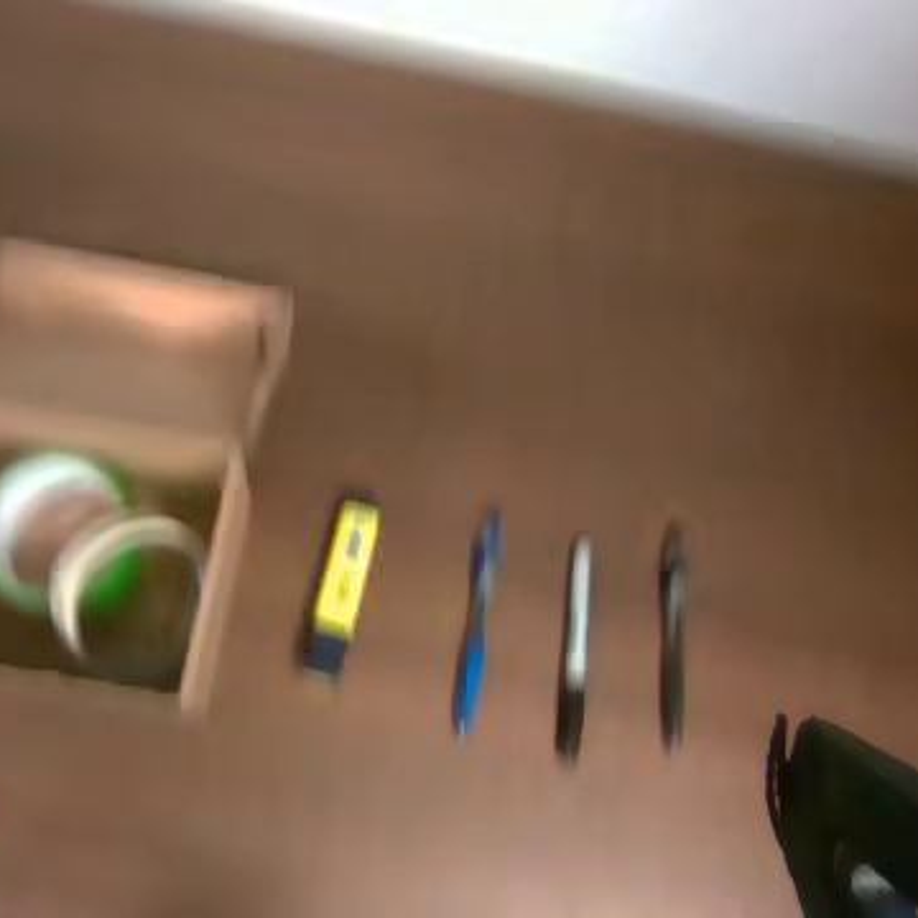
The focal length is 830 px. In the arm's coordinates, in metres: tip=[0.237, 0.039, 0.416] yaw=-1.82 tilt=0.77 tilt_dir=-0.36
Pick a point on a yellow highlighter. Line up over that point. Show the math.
Yellow highlighter: pixel (337, 608)
Spot straight below the gripper: (304, 747)
Gap right in the image ≈ 0.017 m
Gap up in the image ≈ 0.082 m
Image right, in the arm's axes = (cos(yaw), sin(yaw)) = (cos(-1.82), sin(-1.82)) = (-0.247, -0.969)
Image up, in the arm's axes = (-sin(yaw), cos(yaw)) = (0.969, -0.247)
Move = gap right * image right + gap up * image up = 0.017 * (-0.247, -0.969) + 0.082 * (0.969, -0.247) = (0.075, -0.037) m
Target = tip + move = (0.237, 0.039) + (0.075, -0.037) = (0.312, 0.002) m
Length of the move = sqrt(0.075^2 + (-0.037)^2) = 0.084 m
Lined up to begin with (within 0.02 m)? 0.084 >= 0.02, so no
